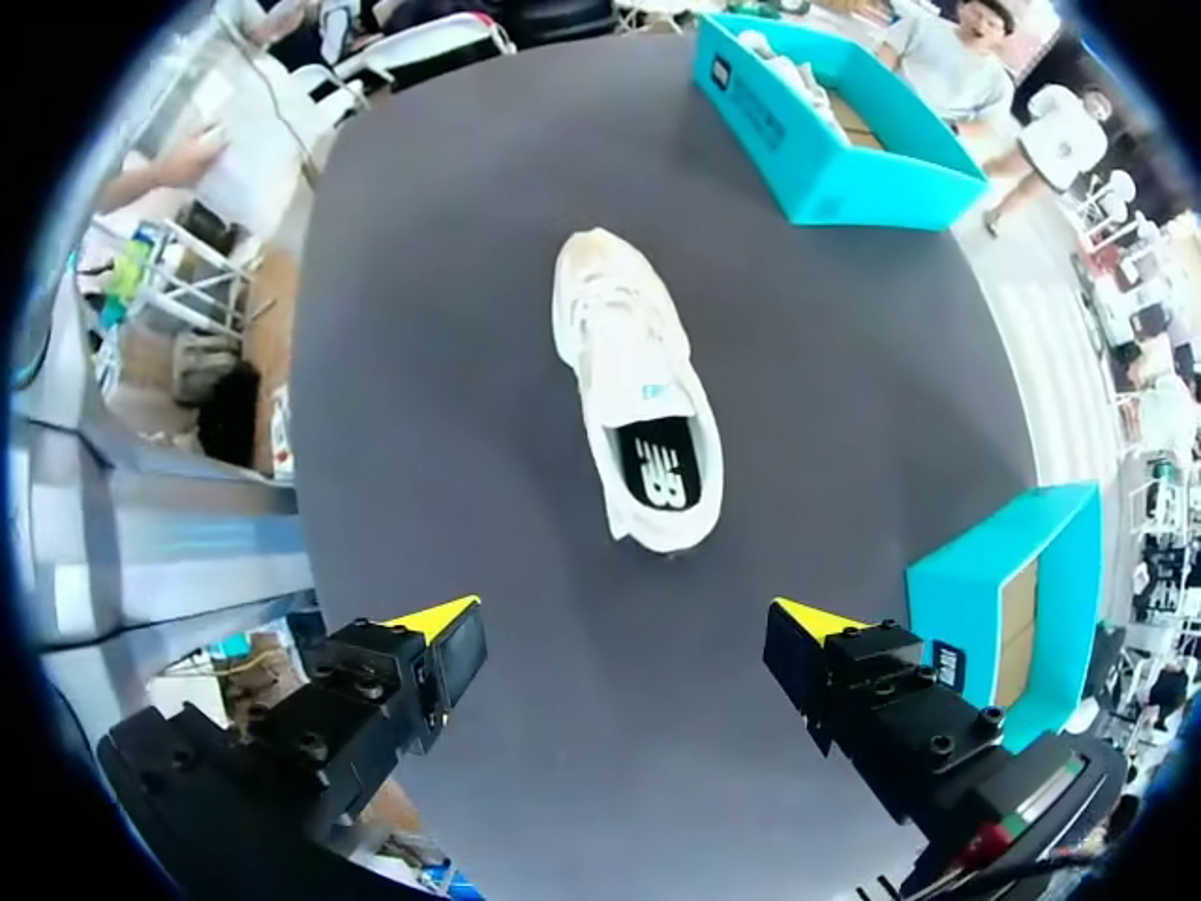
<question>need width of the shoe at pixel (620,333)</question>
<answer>8.0 centimetres</answer>
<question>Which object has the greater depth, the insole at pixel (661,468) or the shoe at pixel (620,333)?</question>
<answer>The insole</answer>
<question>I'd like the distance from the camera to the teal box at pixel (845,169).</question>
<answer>26.9 centimetres</answer>
